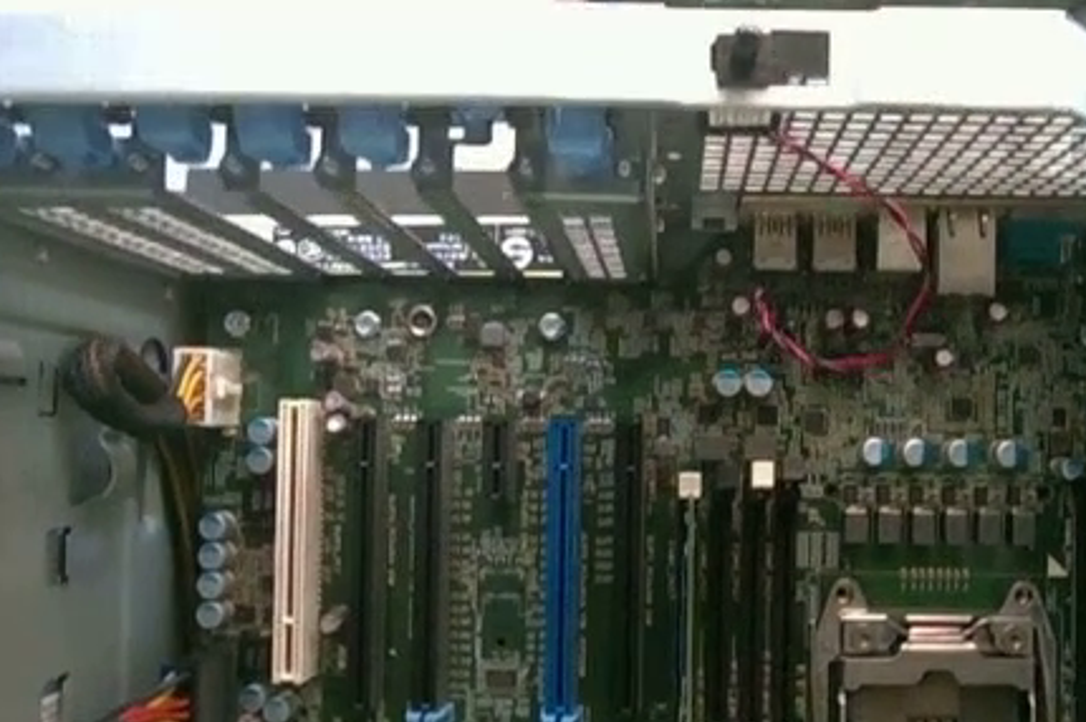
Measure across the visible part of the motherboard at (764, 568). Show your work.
Real size ≈ 27.4 cm
Edges: (197, 615), (1073, 544)
Size in the image = √((1073 - 197)² + (615 - 544)²) = 879 px
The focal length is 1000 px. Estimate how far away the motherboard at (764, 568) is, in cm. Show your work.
Depth = focal length × real size / size in the image = 1000 × 27.4 / 879 = 31.2 cm
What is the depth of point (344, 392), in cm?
31.6
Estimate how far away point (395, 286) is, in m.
0.317
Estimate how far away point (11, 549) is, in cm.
23.8
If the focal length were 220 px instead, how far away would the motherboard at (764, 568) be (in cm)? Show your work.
Depth = focal length × real size / size in the image = 220 × 27.4 / 879 = 6.9 cm
